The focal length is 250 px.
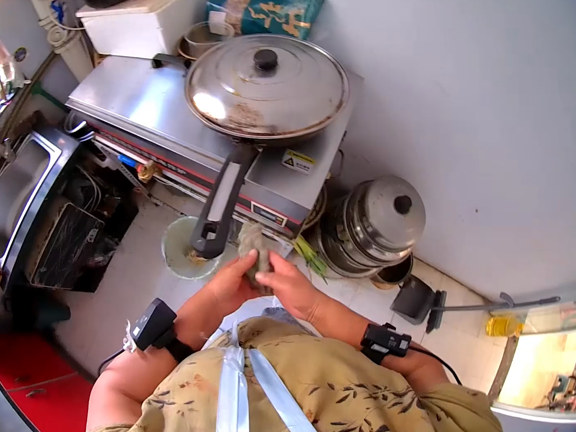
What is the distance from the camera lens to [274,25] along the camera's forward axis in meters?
0.470

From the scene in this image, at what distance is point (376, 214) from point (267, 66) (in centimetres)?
51.1

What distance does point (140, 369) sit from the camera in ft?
0.780

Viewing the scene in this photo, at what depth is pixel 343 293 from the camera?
4.276 ft

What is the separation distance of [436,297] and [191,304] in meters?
1.517

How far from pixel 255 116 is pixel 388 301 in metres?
1.380

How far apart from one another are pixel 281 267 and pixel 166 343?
206mm

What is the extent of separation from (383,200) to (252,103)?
1.690 feet

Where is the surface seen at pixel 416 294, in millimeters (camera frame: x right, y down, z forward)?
(812, 485, 1381)

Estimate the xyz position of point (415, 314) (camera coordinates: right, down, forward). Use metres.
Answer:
(0.794, 0.600, 1.330)

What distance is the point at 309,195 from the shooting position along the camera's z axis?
45.0cm

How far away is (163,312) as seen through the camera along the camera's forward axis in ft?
0.901

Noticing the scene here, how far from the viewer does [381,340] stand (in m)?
0.287

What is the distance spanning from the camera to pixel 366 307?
4.442 feet

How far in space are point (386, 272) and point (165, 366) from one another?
4.223 ft

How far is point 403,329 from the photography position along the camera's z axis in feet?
4.287

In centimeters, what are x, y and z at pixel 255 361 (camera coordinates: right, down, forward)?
(-3.2, 16.3, 24.7)

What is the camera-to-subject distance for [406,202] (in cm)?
70.5
